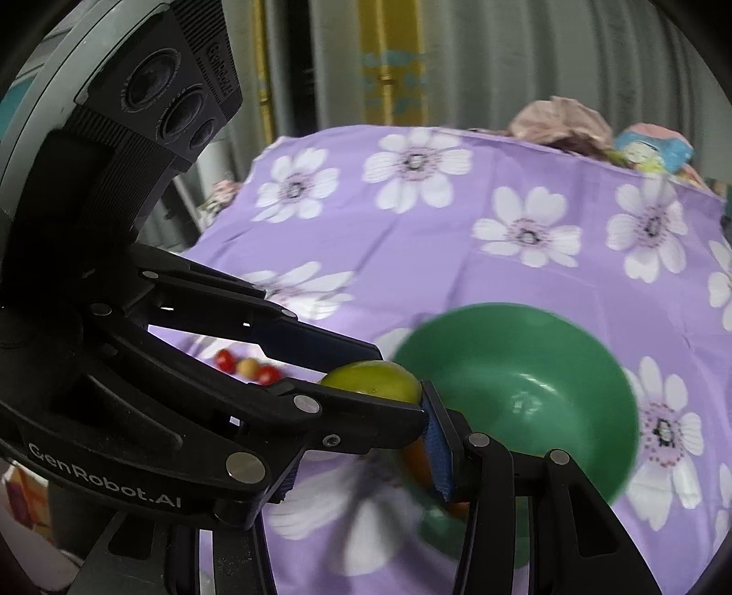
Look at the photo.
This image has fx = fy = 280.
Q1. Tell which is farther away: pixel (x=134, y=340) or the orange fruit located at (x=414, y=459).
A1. orange fruit located at (x=414, y=459)

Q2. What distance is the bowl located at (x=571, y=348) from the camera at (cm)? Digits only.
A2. 20.6

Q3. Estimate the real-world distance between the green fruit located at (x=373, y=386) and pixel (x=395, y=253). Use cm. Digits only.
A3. 40.4

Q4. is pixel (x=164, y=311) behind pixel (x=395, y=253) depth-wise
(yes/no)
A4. No

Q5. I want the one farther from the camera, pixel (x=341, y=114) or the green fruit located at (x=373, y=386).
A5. pixel (x=341, y=114)

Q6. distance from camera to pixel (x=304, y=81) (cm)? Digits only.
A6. 85.7

